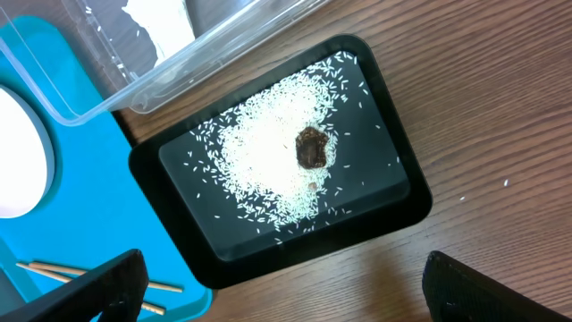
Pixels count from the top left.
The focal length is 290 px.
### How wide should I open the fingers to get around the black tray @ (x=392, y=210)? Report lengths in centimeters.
about 20.3 centimetres

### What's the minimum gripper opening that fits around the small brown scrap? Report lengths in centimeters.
about 3.0 centimetres

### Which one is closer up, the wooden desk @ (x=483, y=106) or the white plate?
the wooden desk

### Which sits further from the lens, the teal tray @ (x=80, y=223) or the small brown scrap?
the teal tray

